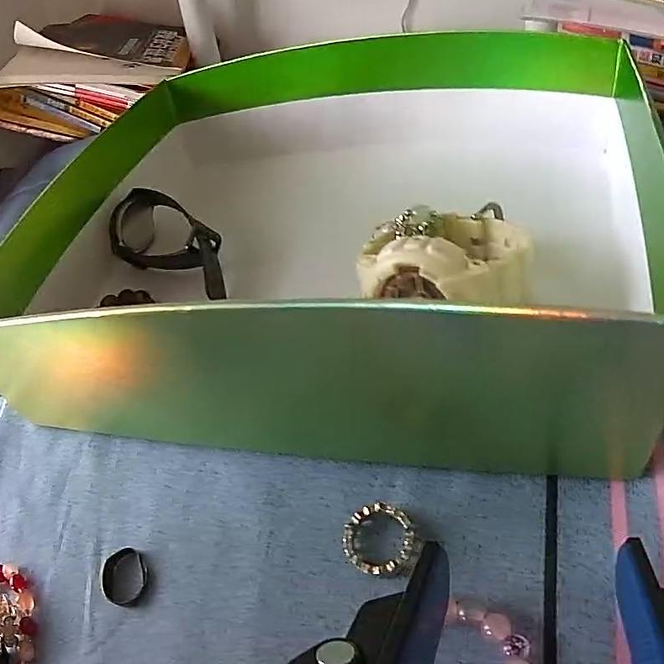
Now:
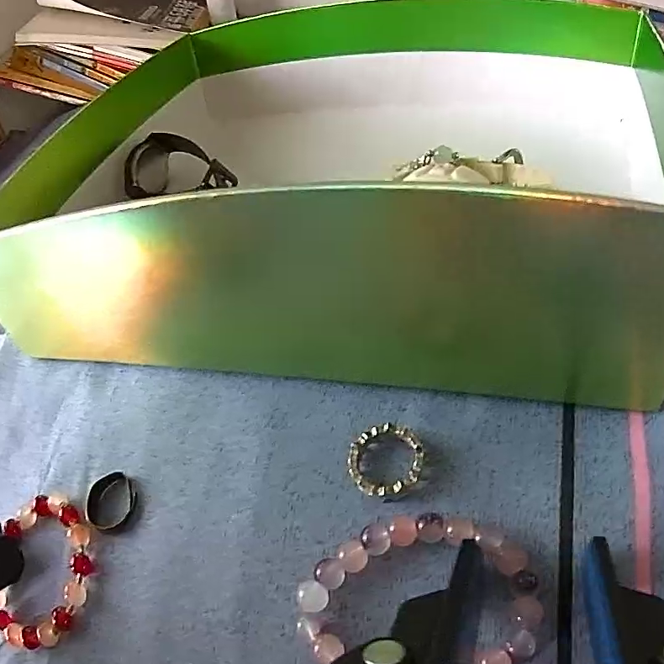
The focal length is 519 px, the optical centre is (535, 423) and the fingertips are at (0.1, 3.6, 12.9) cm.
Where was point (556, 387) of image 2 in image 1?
[539, 461]
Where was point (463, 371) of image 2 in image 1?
[448, 449]
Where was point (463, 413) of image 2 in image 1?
[450, 488]
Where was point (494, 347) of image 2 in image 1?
[474, 437]
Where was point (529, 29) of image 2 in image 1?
[507, 64]
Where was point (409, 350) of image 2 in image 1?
[395, 431]
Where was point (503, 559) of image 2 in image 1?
[492, 631]
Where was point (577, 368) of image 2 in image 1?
[557, 444]
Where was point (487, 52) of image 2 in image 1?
[466, 88]
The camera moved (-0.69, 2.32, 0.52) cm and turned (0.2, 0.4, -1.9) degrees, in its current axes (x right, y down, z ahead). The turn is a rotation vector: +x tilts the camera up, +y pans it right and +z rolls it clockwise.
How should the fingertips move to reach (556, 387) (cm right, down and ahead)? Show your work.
In image 1: (539, 461)
Lens distortion: small
Without the rotation = (539, 461) rotated by (-0.2, -0.4, 1.9) degrees = (534, 463)
Parallax in y = 463 - 387 = 76 px
Pixels from centre = 463 - 423 = 40 px
Depth = (focal length · move down - pixels from centre · move ahead) / parallax = (519 · 2.32 - 40 · 0.52) / 76 = (1204.08 - 20.8) / 76 = 1183.28 / 76 = 15.6 cm
Right of the camera = (x - centre x) · depth / focal length = (556 - 535) · 15.6 / 519 = 0.6 cm
Down from the camera = (y - centre y) · depth / focal length = (387 - 423) · 15.6 / 519 = -1.1 cm
Offset = (right, down, depth) - fingertips = (0.6, -1.1, 15.6) - (0.1, 3.6, 12.9) = (0.5, -4.7, 2.7) cm
Would the fingertips close on that exact spot? no
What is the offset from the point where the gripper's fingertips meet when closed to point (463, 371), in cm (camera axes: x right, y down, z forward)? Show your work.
In image 1: (448, 449)
Lens distortion: small
Without the rotation = (448, 449) rotated by (-0.2, -0.4, 1.9) degrees = (443, 448)
Parallax in y = 448 - 371 = 77 px
Pixels from centre = 448 - 423 = 25 px
Depth = (focal length · move down - pixels from centre · move ahead) / parallax = (519 · 2.32 - 25 · 0.52) / 77 = (1204.08 - 13) / 77 = 1191.08 / 77 = 15.5 cm
Right of the camera = (x - centre x) · depth / focal length = (463 - 535) · 15.5 / 519 = -2.2 cm
Down from the camera = (y - centre y) · depth / focal length = (371 - 423) · 15.5 / 519 = -1.6 cm
Offset = (right, down, depth) - fingertips = (-2.2, -1.6, 15.5) - (0.1, 3.6, 12.9) = (-2.3, -5.2, 2.6) cm
Would the fingertips close on that exact spot? no
